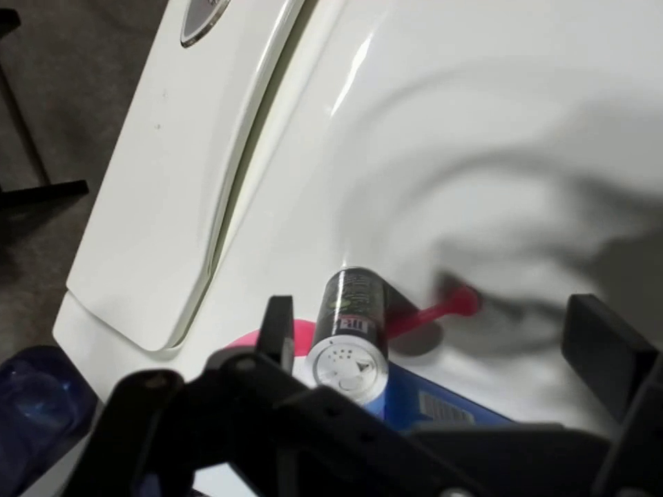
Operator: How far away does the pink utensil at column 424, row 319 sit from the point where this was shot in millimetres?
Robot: 328
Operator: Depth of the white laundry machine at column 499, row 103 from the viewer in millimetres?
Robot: 285
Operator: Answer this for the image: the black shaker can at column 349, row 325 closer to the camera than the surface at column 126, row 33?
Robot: yep
